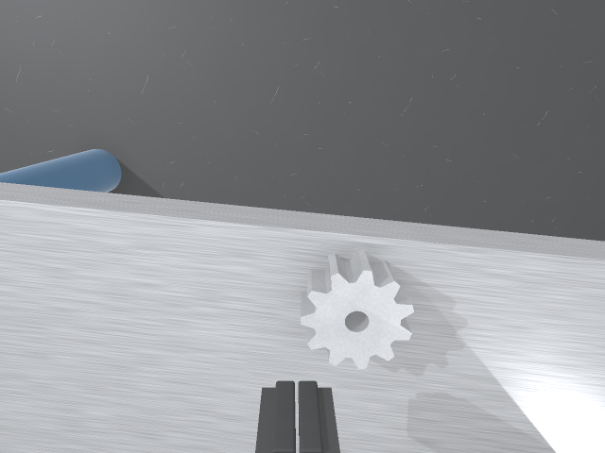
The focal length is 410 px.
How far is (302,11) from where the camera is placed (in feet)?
2.399

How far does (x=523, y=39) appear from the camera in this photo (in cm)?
74.6

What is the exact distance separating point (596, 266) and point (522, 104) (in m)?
0.720

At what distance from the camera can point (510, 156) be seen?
809mm

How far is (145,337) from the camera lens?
177 mm

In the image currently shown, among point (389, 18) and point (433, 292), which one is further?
point (389, 18)

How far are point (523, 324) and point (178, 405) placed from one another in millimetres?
154

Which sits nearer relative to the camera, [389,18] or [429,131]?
[389,18]

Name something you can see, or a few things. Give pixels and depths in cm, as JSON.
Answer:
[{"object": "gear", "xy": [354, 296], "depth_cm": 14.8}]

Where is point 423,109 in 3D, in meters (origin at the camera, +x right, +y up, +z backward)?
(0.225, 0.219, -0.782)

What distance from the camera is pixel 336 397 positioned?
18.5cm

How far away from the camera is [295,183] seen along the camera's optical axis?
32.54 inches

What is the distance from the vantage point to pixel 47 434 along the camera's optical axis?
0.637 ft

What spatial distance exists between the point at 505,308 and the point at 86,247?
172 millimetres

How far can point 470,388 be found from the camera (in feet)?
0.599

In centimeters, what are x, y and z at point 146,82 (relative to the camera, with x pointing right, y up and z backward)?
(-29.9, 27.5, -76.7)

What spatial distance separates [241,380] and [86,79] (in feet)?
2.569
